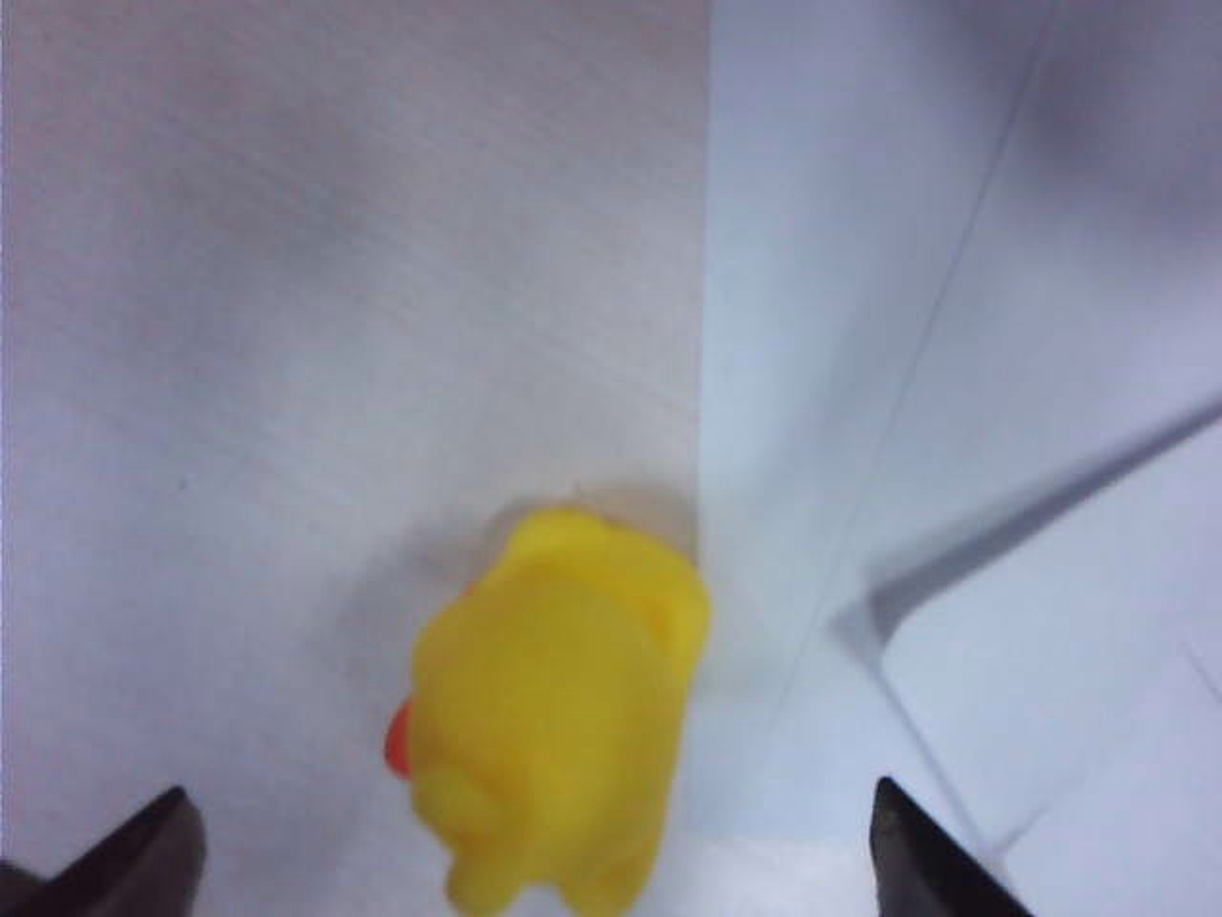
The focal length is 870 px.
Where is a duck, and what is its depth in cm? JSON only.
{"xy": [552, 734], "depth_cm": 9.8}
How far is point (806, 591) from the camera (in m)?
0.142
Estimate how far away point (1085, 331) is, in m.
0.131
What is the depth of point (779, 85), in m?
0.127
